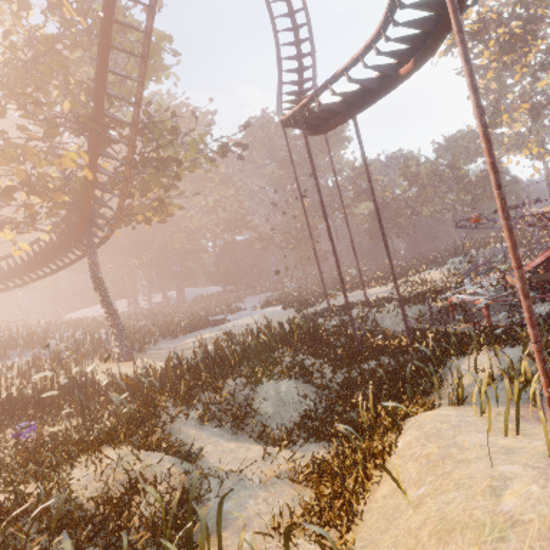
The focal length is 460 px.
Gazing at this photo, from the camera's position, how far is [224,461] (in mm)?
10085

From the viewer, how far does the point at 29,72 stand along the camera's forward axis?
20.1m

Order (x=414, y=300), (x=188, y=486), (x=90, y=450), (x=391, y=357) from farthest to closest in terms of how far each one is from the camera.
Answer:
1. (x=414, y=300)
2. (x=391, y=357)
3. (x=90, y=450)
4. (x=188, y=486)

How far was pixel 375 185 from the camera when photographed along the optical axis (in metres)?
73.5

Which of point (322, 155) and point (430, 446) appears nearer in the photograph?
point (430, 446)

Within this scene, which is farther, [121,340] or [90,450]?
[121,340]

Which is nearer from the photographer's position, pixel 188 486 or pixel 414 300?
pixel 188 486

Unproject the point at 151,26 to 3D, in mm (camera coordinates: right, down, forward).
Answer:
(-4461, -9299, 17747)

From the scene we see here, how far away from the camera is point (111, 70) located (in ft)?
60.8

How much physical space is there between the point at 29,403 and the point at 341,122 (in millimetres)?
14059

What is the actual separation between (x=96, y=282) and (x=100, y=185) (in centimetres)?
585

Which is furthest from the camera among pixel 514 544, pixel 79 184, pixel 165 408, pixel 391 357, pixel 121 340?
pixel 121 340

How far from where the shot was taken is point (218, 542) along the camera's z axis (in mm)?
7097

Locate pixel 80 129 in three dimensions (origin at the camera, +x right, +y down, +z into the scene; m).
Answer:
(-7.98, -6.20, 20.80)

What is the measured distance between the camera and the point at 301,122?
55.5 ft

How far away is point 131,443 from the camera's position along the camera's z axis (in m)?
10.1

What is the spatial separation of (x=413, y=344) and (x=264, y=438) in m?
8.36

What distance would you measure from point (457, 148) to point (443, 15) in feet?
227

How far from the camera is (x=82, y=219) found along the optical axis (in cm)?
2339

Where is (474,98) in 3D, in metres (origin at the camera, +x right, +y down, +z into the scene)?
(3.30, -2.91, 7.00)

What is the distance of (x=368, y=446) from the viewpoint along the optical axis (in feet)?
28.8

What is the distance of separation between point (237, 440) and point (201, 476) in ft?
6.84

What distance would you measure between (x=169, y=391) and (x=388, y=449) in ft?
24.8
